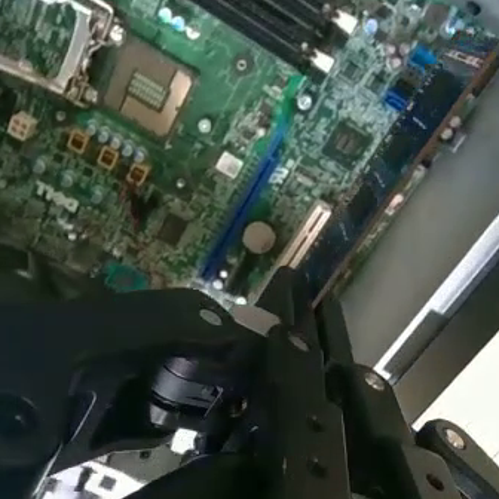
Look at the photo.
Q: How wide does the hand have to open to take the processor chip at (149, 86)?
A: 0.041 m
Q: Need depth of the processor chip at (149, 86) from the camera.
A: 0.321 m
